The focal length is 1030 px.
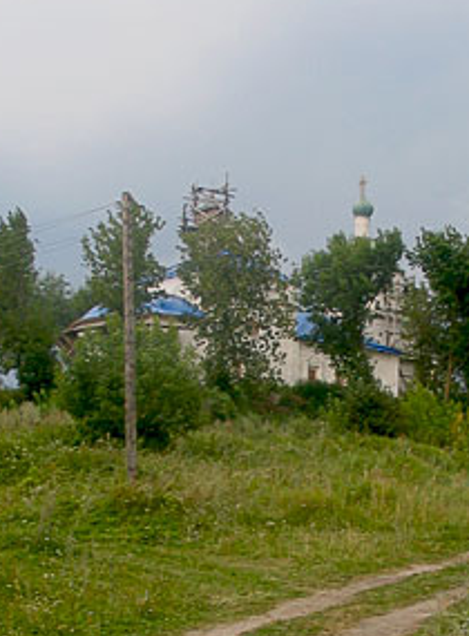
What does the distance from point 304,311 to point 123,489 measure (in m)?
39.9

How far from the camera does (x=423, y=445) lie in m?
41.8

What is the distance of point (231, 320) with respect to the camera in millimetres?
51056

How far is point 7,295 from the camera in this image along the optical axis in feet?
184

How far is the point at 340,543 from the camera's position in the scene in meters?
17.9

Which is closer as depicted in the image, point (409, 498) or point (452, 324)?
point (409, 498)

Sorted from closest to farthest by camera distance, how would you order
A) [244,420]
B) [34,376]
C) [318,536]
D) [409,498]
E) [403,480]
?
[318,536]
[409,498]
[403,480]
[244,420]
[34,376]

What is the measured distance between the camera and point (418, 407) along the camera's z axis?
44.4 m

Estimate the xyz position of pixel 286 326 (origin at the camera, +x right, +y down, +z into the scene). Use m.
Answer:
(2.65, 0.49, 52.32)

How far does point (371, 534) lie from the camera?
19.2 m

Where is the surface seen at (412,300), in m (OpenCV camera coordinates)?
(10.44, -1.01, 60.91)

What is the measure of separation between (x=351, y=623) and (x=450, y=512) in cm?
1134

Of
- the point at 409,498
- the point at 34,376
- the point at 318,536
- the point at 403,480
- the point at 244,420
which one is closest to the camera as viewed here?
the point at 318,536

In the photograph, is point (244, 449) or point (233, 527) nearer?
point (233, 527)

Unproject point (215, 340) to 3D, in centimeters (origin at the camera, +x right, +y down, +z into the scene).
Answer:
(-92, 114, 5107)

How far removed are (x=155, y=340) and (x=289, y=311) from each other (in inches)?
891

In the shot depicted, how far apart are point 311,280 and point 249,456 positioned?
28.5 meters

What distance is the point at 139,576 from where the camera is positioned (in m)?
14.0

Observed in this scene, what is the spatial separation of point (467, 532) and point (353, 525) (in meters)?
2.48

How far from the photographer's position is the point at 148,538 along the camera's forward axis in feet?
59.5

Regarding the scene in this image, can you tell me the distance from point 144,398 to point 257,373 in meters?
22.4

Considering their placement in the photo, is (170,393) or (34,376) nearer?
(170,393)

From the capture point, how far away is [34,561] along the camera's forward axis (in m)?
14.4
